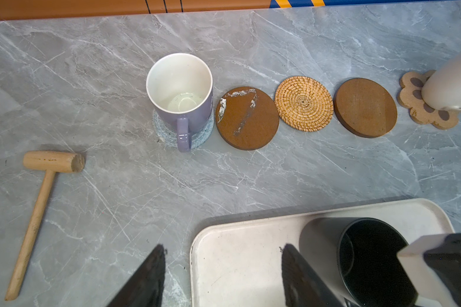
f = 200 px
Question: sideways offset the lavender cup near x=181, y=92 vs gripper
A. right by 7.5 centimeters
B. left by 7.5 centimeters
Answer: B.

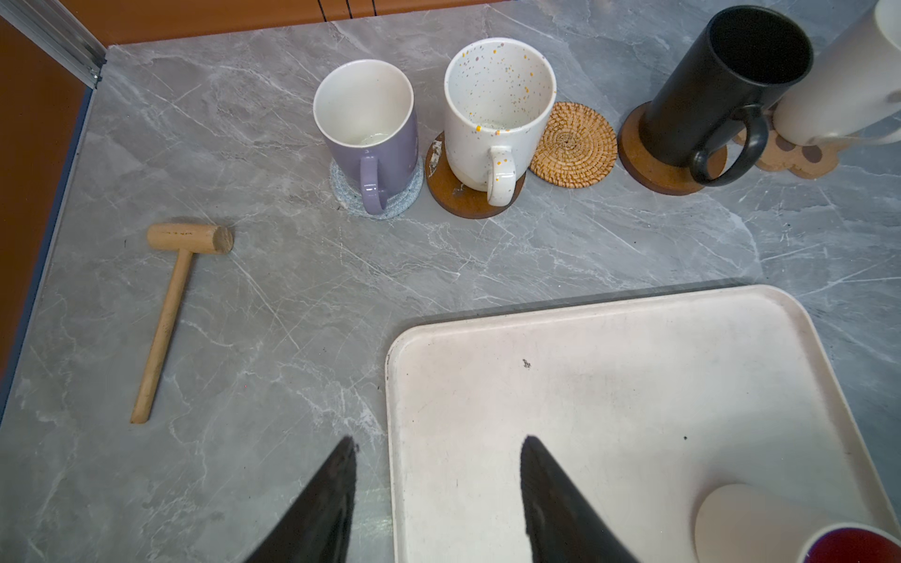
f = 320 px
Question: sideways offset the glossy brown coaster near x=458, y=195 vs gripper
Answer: right by 1.8 centimeters

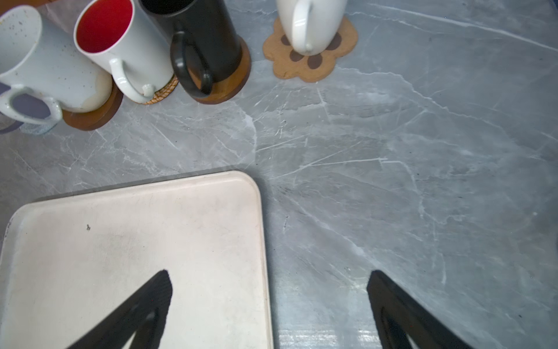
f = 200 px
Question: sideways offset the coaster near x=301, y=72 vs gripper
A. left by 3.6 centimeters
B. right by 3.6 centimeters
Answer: B.

